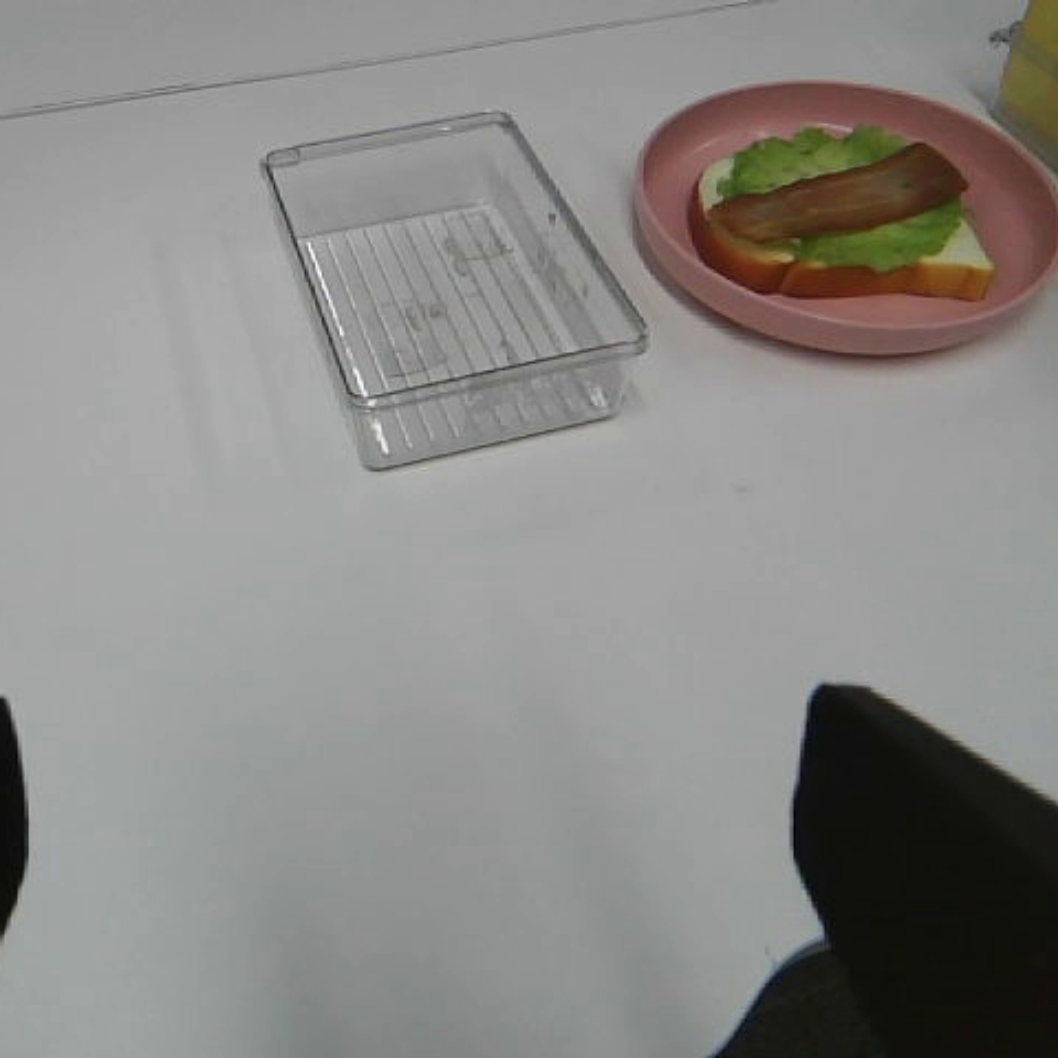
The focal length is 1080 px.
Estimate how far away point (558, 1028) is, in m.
0.33
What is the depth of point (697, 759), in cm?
38.5
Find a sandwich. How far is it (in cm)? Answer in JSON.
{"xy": [812, 214], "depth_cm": 53.6}
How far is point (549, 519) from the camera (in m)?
0.46
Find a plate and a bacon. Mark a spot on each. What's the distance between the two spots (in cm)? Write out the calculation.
Plate: at (1012, 199), depth ≈ 56.3 cm
Bacon: at (856, 199), depth ≈ 54.0 cm
Offset across the image ≈ 9.0 cm
Depth offset = 56.3 − 54.0 = 2.3 cm
Distance = √(offset across the image² + depth offset²) = √(9.0² + 2.3²) = 9.3 cm
